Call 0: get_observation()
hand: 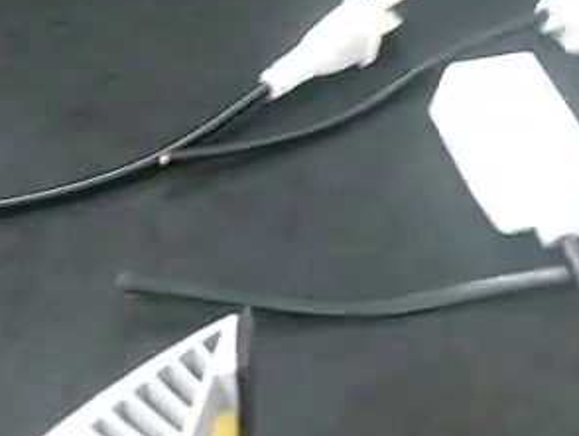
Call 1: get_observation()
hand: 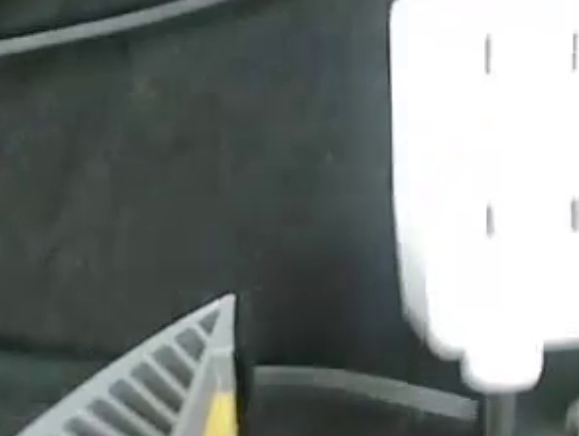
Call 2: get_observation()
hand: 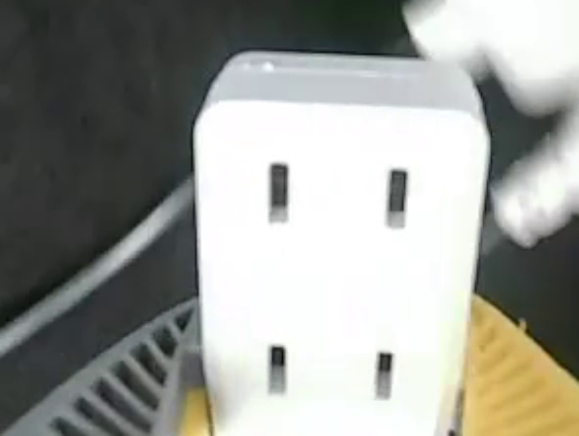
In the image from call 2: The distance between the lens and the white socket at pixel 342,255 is 0.104 metres.
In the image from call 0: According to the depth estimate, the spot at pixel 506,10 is 0.266 metres from the camera.
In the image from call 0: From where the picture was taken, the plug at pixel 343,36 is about 0.242 metres away.
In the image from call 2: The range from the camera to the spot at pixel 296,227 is 0.103 metres.
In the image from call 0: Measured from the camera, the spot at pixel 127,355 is 0.203 metres away.
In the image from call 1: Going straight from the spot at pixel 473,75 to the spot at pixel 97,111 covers 0.052 metres.
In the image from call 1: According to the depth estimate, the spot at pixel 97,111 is 0.126 metres from the camera.
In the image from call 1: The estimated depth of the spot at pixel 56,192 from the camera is 0.129 metres.
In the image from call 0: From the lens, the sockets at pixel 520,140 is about 0.232 metres away.
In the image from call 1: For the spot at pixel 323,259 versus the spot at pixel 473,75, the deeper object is the spot at pixel 323,259.
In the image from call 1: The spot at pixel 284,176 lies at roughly 0.132 metres from the camera.
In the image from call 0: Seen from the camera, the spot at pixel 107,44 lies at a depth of 0.237 metres.
